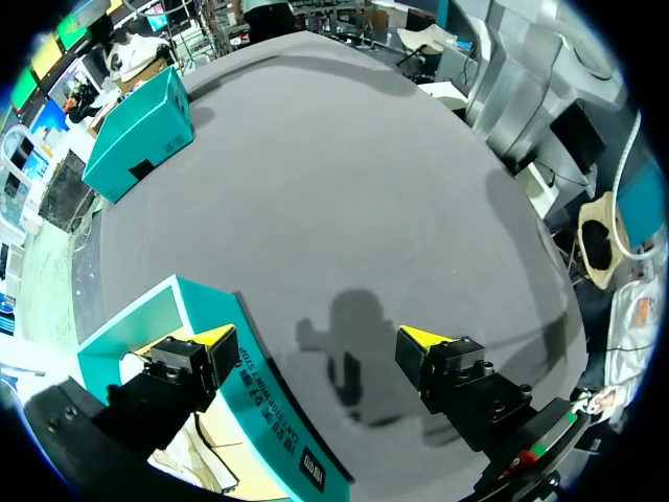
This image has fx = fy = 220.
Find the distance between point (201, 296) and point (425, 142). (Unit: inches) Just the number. 18.4
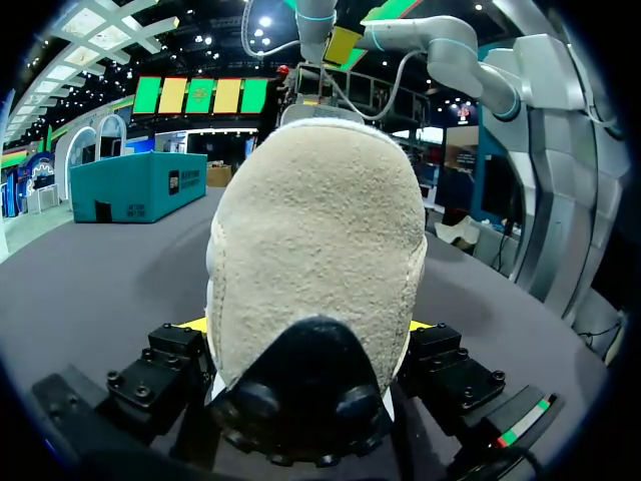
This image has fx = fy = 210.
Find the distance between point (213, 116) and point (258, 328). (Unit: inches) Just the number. 207.3
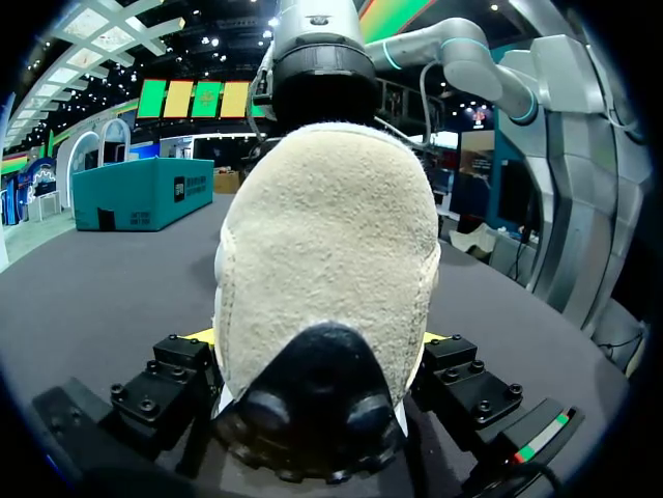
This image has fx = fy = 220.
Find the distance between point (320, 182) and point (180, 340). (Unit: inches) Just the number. 3.0
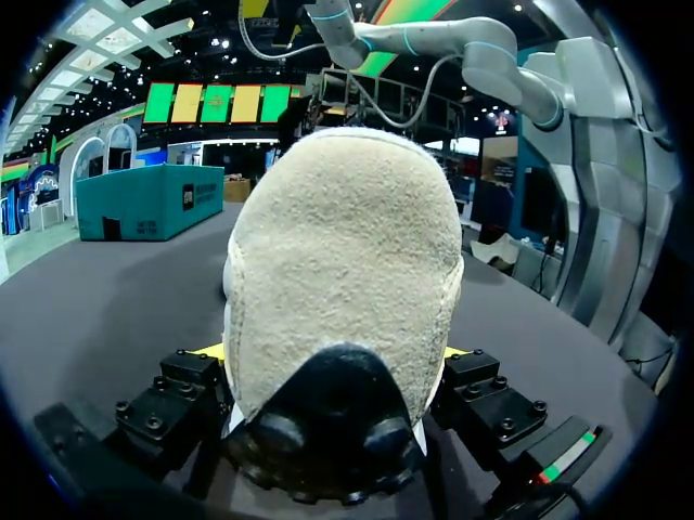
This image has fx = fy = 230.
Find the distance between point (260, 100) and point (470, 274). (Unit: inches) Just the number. 204.2
